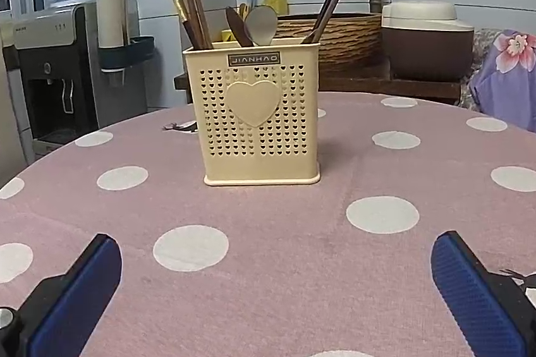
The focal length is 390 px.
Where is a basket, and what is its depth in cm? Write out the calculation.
Location: (255, 98)
Edges: (195, 113), (317, 110)
Size in pixels = sqrt((317 - 195)**2 + (113 - 110)**2) = 122 px
Physical size ~ 13.1 cm
Depth = focal length * physical size / size in pixels = 390 * 13.1 / 122 = 41.9 cm
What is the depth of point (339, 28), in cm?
98.1
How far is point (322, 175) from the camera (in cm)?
45.5
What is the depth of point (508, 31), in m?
0.87
